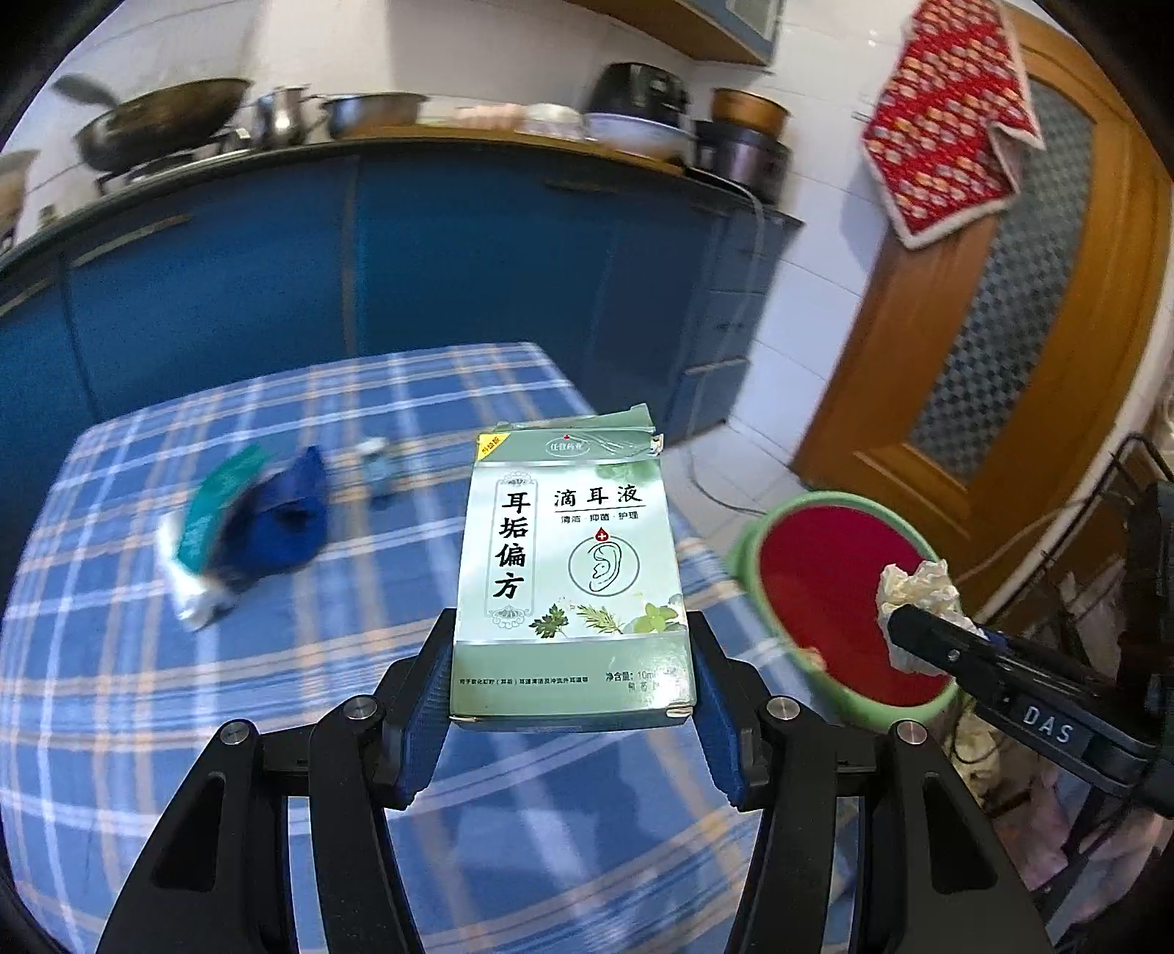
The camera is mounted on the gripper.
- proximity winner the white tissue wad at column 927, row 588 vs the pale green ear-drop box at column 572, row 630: The pale green ear-drop box.
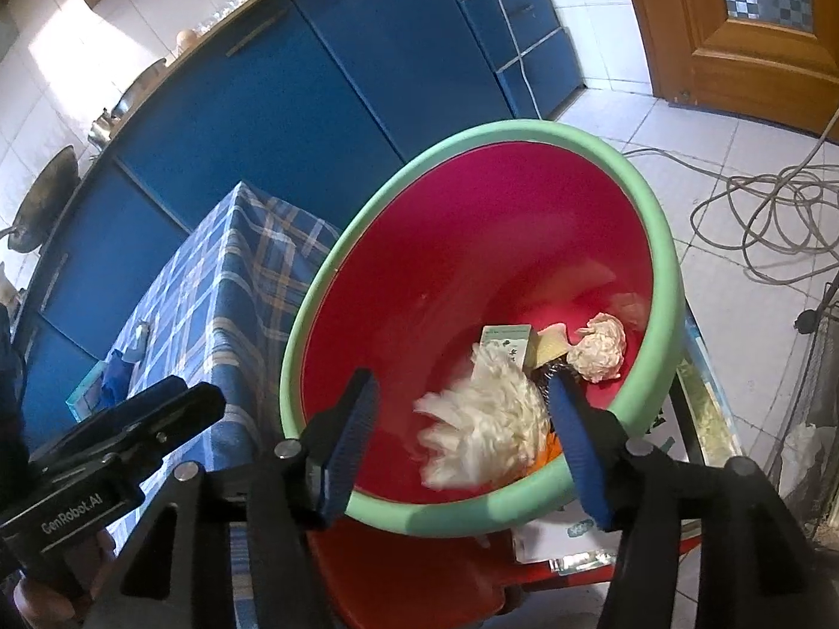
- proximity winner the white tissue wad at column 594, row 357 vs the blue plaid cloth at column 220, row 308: The blue plaid cloth.
